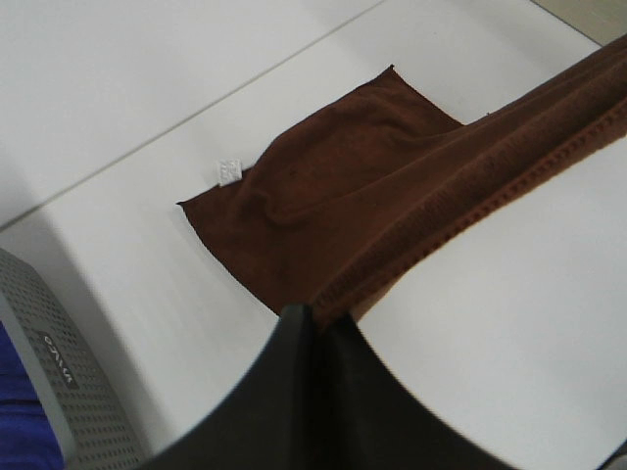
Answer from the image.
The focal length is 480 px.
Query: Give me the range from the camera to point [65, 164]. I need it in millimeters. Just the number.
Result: 551
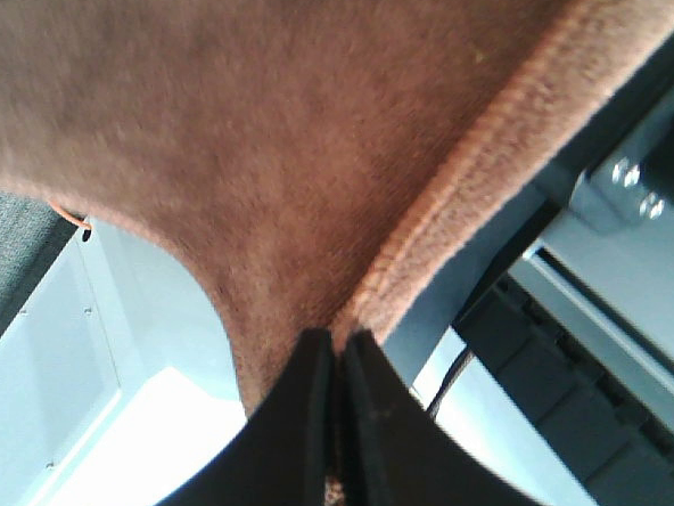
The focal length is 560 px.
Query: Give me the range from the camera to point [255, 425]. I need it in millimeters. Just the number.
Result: 82
